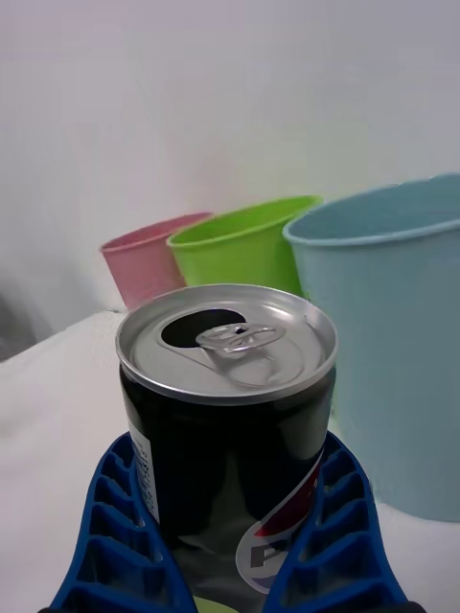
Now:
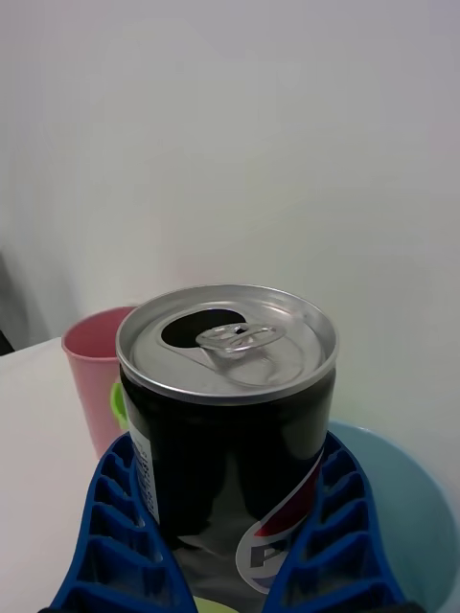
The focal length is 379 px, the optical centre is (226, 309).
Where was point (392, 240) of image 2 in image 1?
[392, 13]
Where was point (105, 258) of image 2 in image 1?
[110, 216]
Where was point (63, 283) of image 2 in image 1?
[69, 274]
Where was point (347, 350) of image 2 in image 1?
[373, 154]
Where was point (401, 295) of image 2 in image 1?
[412, 65]
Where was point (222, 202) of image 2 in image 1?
[220, 79]
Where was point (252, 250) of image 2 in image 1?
[259, 110]
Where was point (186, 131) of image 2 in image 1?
[170, 28]
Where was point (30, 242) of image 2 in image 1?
[26, 252]
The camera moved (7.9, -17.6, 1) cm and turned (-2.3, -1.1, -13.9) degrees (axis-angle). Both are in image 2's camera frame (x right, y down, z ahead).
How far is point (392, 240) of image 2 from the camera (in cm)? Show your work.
Match in image 1: (392, 13)
Lens distortion: too large to triangulate
Depth by eye ≈ 30.8 cm
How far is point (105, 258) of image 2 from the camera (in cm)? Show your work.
Match in image 1: (110, 216)
Lens distortion: small
Corrected for the turn = (110, 216) rotated by (2.3, 1.1, 13.9) degrees = (144, 176)
Shift in y = 176 − 258 = -82 px
Pixels from centre = 176 − 309 = -133 px
Depth = (focal length × move down − pixels from centre × move ahead) / shift = (379 × (-17.6) − (-133) × 1) / (-82) = (-6670.4 − (-133)) / (-82) = -6537.4 / (-82) = 79.7 cm
